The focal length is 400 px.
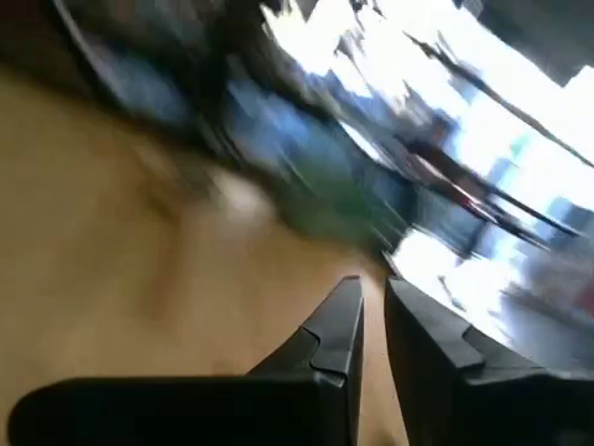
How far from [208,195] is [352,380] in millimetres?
545

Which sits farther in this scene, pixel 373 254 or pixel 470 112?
pixel 470 112

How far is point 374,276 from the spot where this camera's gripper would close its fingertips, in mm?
526

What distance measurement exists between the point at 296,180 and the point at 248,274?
230 mm

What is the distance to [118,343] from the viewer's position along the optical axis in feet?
0.972

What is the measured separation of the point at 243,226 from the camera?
0.557m

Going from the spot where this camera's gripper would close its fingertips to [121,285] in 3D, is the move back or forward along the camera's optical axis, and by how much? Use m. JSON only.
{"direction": "forward", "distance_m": 0.241}

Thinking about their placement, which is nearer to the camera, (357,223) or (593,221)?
(357,223)

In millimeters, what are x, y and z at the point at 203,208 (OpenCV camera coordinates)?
(-122, -19, 544)

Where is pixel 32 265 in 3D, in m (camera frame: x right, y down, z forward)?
(-0.199, 0.032, 0.324)

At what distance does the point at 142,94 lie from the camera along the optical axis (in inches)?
26.63

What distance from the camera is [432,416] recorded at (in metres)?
0.068

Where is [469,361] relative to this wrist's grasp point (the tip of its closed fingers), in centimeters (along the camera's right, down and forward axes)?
(0.4, 0.3, -4.8)

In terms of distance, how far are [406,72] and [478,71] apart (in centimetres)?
69.6

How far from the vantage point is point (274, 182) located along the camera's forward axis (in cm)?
78.5

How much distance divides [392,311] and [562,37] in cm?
387.8

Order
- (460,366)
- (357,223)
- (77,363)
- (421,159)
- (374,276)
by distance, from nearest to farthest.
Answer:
(460,366), (77,363), (374,276), (357,223), (421,159)

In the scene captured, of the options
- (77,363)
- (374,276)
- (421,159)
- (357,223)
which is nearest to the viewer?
(77,363)

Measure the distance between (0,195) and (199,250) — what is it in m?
0.180

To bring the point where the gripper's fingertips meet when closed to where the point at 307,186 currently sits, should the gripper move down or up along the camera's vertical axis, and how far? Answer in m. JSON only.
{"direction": "up", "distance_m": 0.073}

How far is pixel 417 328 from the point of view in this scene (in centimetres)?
7.3

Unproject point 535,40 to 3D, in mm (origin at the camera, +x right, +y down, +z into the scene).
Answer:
(1929, -1483, 3029)

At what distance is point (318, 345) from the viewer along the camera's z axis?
6.7 centimetres

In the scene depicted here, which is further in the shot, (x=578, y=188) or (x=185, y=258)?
(x=578, y=188)

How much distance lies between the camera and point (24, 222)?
1.184ft

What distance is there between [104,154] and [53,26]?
247 mm

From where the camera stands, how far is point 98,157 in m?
0.528
